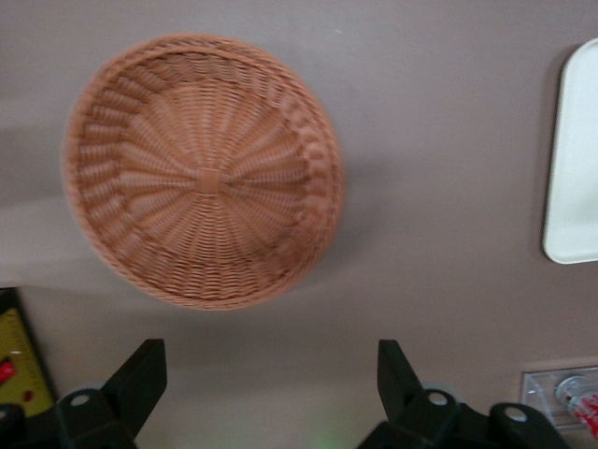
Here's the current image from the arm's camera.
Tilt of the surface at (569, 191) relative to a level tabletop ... 1 degree
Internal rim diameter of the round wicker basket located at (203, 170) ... 27.5 centimeters
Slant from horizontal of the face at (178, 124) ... 2 degrees
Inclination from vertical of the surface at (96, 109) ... 35 degrees
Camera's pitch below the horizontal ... 72 degrees
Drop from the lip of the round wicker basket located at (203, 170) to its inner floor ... 4.4 centimeters
